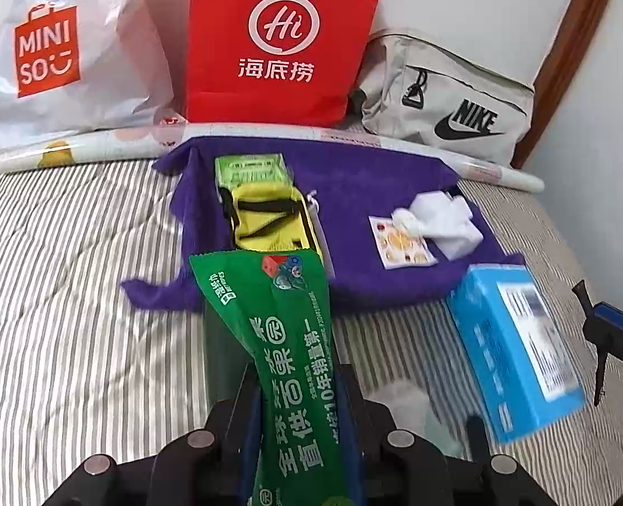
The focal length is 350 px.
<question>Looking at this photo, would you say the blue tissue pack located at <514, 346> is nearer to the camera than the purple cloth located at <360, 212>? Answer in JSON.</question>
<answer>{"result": true}</answer>
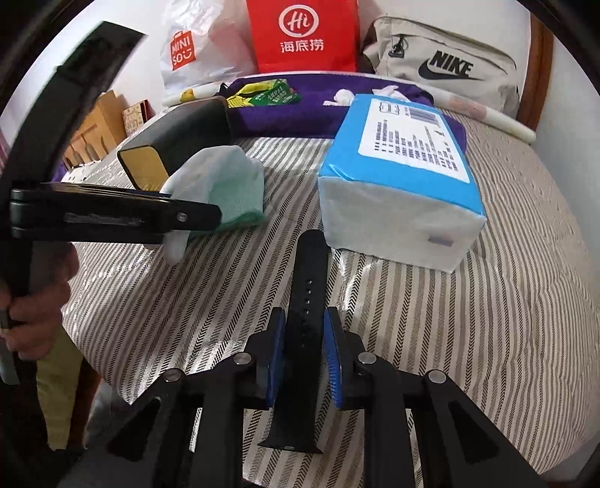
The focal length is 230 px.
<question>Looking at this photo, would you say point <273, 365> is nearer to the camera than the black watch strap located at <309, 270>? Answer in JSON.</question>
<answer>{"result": true}</answer>
